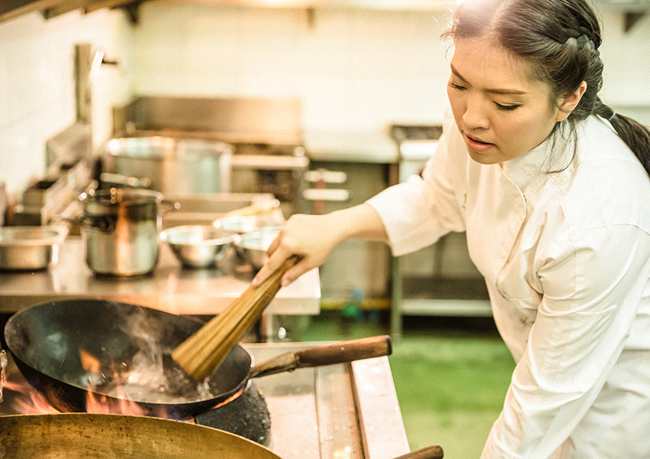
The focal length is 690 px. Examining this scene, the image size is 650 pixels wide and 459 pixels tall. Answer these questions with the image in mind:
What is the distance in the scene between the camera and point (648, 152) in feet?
3.68

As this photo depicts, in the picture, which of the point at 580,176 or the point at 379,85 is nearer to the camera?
the point at 580,176

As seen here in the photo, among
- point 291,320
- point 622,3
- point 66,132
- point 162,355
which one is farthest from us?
point 622,3

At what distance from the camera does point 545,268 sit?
103cm

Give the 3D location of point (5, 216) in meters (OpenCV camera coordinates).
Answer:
(-0.91, -0.04, 1.95)

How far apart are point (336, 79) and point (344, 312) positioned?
52.5 inches

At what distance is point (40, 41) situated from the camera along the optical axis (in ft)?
7.43

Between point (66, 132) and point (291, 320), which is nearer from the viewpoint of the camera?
point (291, 320)

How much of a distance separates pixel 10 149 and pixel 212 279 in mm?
785

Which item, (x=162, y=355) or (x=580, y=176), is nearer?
(x=580, y=176)

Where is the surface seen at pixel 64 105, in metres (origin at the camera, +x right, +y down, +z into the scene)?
(-0.98, -0.47, 2.59)

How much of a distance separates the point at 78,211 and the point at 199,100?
5.58 feet

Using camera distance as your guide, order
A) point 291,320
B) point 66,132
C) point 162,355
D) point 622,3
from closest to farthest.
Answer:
point 162,355 → point 291,320 → point 66,132 → point 622,3

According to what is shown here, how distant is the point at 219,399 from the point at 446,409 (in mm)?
2054

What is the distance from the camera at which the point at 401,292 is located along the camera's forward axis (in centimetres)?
360

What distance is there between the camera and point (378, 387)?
1211mm

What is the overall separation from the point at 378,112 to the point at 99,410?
3.20m

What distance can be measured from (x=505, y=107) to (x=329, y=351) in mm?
474

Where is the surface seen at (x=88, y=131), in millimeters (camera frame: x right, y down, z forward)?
(-930, -386, 2697)

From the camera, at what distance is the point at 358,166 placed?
3543 millimetres

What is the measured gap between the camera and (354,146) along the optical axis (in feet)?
11.5

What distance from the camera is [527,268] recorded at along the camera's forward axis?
3.65 ft

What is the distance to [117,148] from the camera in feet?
9.80
